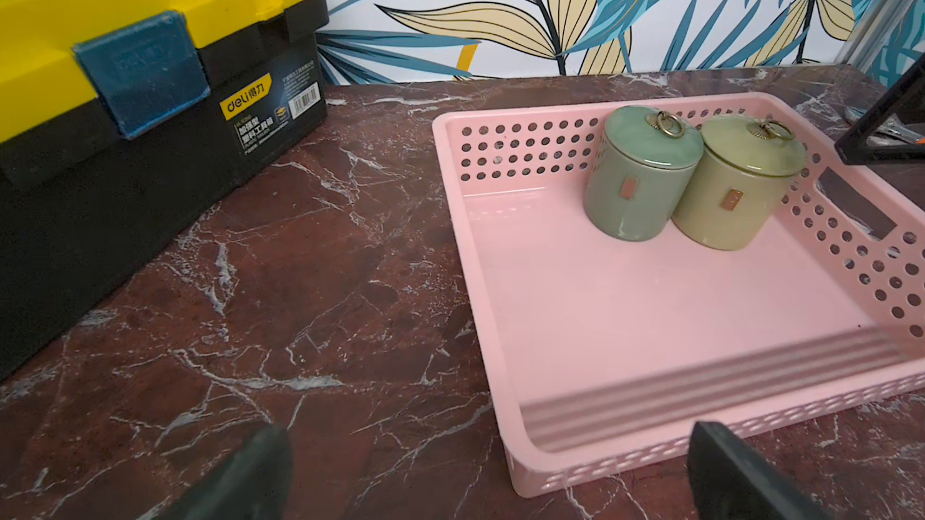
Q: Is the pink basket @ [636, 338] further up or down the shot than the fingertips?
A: up
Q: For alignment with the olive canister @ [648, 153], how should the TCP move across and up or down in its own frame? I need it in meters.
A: right: 0.124 meters; down: 0.026 meters
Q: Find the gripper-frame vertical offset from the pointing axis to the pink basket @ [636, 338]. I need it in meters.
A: down: 0.136 meters
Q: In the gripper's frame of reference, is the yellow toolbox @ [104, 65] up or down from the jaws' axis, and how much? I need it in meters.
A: up: 0.045 meters
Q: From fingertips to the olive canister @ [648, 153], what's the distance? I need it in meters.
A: 0.273 meters
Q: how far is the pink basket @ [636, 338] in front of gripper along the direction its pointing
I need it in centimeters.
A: 17.2 centimeters
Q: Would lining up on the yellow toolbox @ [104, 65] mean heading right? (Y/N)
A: N
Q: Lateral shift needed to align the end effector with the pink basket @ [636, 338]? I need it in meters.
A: right: 0.110 meters
